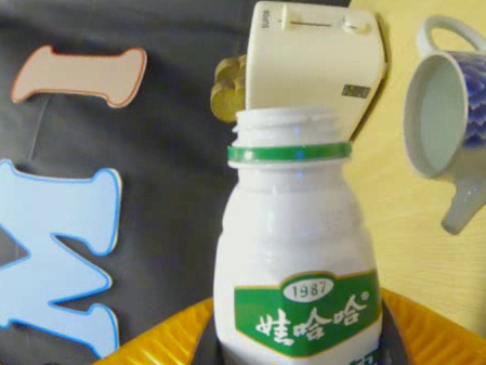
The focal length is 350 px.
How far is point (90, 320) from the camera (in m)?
0.39
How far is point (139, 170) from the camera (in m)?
0.50
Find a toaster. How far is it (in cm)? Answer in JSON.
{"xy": [313, 60], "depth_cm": 32.8}
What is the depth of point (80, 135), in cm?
51.0
